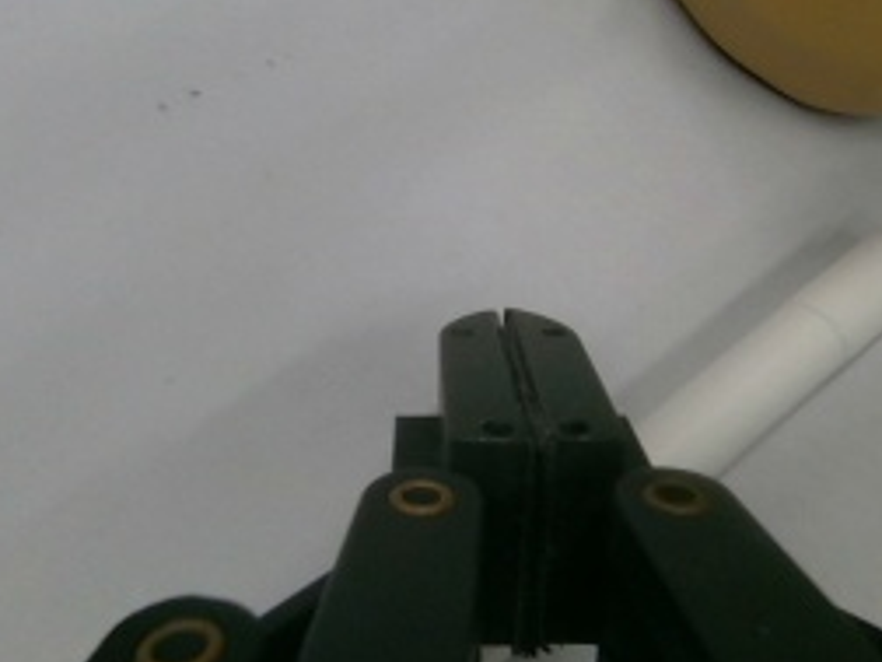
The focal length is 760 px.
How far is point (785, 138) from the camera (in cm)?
13.9
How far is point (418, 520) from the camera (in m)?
0.067
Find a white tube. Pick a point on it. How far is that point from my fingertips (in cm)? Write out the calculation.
Where the fingertips would meet: pixel (485, 383), depth ~ 11.4 cm
White tube: pixel (845, 306), depth ~ 12.3 cm
Forward = object depth - fingertip depth = 12.3 - 11.4 = 0.9 cm
Right of the fingertips ~ 6.0 cm
Down from the fingertips ~ -1.2 cm
Distance = sqrt(forward**2 + right**2 + down**2) = sqrt(0.9**2 + 6.0**2 + (-1.2)**2) = 6.2 cm
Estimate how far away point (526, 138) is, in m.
0.135
